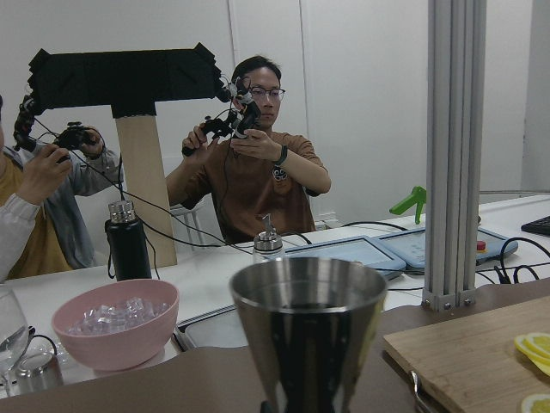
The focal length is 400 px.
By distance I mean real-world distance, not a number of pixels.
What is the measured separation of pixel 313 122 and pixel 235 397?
7.287 feet

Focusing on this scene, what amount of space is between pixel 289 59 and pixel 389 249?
5.653ft

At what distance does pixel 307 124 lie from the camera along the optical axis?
2.490m

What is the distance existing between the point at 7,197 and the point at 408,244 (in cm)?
112.4

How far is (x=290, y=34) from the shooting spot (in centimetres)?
235.2

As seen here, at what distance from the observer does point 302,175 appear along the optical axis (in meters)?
1.328

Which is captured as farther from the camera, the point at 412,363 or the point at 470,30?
the point at 470,30

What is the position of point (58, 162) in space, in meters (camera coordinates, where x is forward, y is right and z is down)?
(1.083, -0.588, -0.126)

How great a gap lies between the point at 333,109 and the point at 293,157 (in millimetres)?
1351

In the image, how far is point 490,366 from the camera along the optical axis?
16.04 inches

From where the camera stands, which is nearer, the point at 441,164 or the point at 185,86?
the point at 441,164

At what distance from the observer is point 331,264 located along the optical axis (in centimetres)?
19.1

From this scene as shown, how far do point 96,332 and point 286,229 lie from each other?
3.158 feet

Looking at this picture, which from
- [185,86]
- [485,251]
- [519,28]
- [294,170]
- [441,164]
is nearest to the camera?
[441,164]

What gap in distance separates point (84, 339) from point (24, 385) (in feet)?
0.342

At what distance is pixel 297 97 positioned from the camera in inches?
95.97

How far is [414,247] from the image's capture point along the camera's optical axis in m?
0.995

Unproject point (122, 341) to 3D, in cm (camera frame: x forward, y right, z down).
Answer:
(57.0, -21.8, 18.9)

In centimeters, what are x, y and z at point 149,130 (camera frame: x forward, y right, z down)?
(100.1, -31.4, -19.6)

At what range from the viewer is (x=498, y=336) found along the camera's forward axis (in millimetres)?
454

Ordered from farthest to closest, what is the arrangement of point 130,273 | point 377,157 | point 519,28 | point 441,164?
point 377,157, point 519,28, point 130,273, point 441,164

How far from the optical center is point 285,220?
1.512 m

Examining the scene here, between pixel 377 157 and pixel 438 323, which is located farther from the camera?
pixel 377 157
